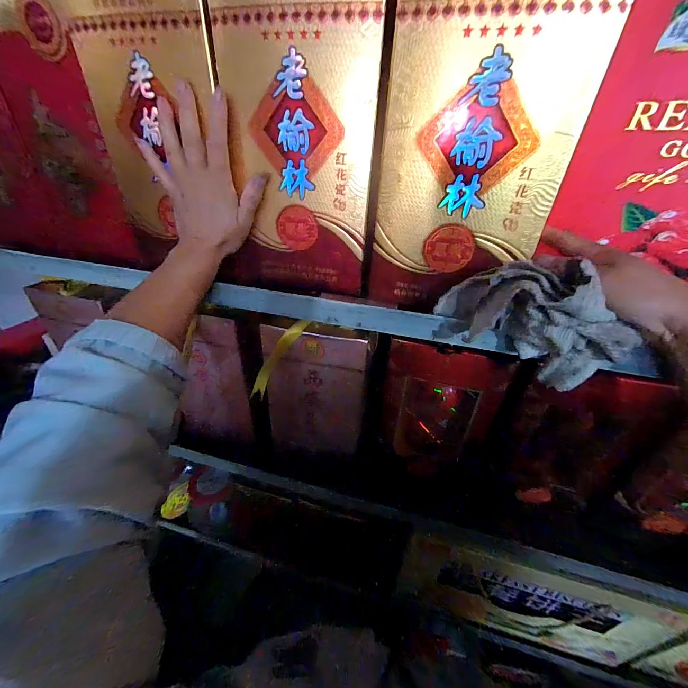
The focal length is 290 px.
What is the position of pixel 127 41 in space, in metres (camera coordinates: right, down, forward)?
(-0.199, -0.279, 0.271)

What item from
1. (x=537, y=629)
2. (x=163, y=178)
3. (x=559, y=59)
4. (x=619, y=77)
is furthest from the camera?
(x=537, y=629)

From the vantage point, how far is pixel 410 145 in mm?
251

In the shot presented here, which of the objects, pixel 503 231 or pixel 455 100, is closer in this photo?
pixel 455 100

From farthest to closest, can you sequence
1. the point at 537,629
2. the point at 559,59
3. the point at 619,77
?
1. the point at 537,629
2. the point at 619,77
3. the point at 559,59

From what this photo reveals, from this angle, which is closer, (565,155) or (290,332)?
(565,155)

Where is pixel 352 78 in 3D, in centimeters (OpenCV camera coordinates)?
(0.7, -22.1, 24.5)

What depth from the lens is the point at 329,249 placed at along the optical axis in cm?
32.4

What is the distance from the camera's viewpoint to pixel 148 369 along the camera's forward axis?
0.237 metres

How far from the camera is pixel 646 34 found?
0.728 ft

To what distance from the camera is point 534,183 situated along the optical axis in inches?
9.52

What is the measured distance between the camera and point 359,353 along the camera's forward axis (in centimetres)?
36.6

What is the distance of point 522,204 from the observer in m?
0.251

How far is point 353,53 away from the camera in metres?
0.236

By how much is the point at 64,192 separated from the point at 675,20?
2.728 ft

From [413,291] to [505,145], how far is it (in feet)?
0.459

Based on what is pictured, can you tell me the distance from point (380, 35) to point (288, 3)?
0.076 meters

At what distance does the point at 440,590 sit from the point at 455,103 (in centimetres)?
78.6

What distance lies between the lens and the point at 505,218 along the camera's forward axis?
26.0 centimetres

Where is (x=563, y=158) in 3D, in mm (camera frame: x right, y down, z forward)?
(170, -143, 227)

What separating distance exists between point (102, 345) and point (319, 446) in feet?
1.081

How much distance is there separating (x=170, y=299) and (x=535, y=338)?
321mm

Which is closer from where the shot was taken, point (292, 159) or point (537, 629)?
point (292, 159)
